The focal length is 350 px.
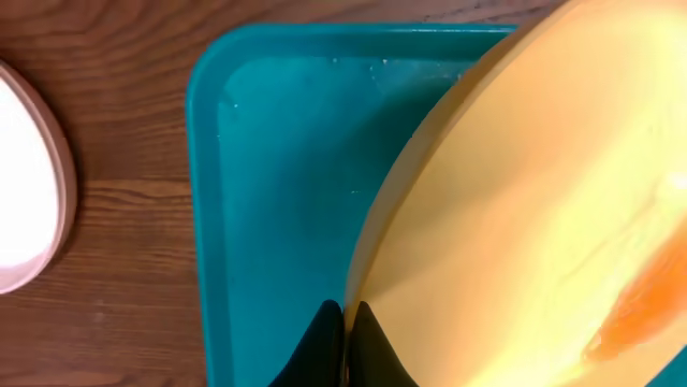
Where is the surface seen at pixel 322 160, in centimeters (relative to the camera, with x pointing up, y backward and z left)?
(2.2, -22.2, 1.4)

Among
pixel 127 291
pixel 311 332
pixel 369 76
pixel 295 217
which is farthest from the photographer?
pixel 127 291

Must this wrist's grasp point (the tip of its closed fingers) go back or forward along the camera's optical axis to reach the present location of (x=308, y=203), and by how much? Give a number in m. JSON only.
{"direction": "forward", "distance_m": 0.135}

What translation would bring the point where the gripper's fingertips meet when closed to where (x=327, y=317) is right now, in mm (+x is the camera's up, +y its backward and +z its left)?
(5, 14, 3)

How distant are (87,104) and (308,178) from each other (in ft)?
0.519

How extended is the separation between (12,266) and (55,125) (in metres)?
0.123

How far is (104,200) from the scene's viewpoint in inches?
9.71

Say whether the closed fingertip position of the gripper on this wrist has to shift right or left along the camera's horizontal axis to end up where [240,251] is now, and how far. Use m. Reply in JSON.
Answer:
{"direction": "left", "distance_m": 0.072}

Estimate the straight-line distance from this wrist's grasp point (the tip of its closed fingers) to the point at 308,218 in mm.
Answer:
140

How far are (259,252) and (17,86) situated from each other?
0.180 m

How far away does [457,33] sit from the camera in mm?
189

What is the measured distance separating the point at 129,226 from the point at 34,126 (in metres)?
0.083

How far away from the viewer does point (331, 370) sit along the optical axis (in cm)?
6.1

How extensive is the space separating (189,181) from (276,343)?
13.3 cm

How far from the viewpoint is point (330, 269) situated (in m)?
0.239

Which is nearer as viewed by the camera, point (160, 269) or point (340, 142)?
point (340, 142)

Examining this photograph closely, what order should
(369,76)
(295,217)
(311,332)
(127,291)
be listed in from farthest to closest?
1. (127,291)
2. (295,217)
3. (369,76)
4. (311,332)

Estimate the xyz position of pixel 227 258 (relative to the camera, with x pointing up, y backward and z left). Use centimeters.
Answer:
(-4.5, -24.5, 8.3)

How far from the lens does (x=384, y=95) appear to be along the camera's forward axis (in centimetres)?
20.9

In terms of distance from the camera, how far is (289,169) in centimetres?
22.6

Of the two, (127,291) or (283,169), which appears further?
(127,291)

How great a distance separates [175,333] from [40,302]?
11.3 cm

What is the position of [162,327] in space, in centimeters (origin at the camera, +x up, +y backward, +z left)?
(-10.2, -26.7, 14.1)

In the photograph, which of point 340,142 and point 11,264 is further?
point 11,264

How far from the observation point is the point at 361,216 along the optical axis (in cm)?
22.9

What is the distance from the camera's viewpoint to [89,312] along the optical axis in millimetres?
270

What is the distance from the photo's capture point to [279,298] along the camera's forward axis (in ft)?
0.815
